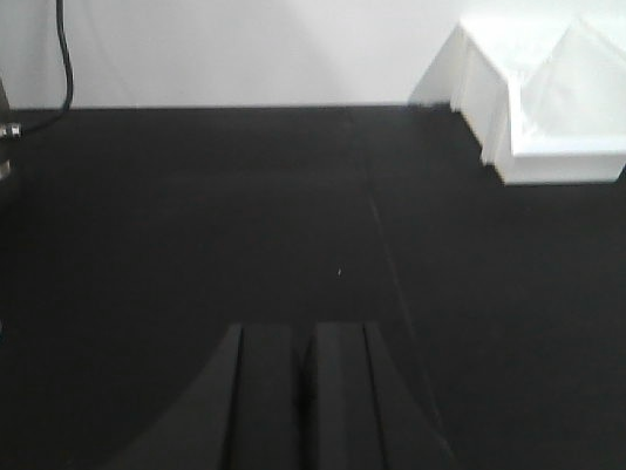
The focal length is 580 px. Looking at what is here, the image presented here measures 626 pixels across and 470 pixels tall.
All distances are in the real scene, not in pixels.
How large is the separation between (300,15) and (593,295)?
1.509ft

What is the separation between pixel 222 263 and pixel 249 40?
333 millimetres

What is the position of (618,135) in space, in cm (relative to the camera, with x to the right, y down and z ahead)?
(31.4, -10.3, 60.2)

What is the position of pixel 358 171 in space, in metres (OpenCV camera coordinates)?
(0.052, -0.072, 0.656)

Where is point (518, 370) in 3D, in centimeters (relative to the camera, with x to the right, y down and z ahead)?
(15.6, 10.3, 44.7)

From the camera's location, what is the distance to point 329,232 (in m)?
0.569

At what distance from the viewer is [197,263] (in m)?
0.530

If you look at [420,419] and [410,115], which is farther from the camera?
[410,115]

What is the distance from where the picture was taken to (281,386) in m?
0.094

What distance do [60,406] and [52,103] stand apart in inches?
18.86

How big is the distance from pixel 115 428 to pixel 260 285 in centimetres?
16.7

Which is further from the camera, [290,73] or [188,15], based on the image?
[290,73]

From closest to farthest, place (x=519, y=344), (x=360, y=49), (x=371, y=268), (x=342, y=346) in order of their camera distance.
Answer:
(x=342, y=346), (x=519, y=344), (x=371, y=268), (x=360, y=49)

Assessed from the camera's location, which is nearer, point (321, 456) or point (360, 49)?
point (321, 456)

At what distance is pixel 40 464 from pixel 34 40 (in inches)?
20.81

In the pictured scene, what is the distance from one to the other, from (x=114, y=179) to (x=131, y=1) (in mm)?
223

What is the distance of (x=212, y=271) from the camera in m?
0.522

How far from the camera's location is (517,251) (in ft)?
1.819

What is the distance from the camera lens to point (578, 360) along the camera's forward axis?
456 mm

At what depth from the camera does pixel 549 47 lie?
0.742 meters

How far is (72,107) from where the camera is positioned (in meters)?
0.757

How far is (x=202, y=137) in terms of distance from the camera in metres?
0.708

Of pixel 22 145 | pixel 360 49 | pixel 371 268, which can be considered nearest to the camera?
pixel 371 268
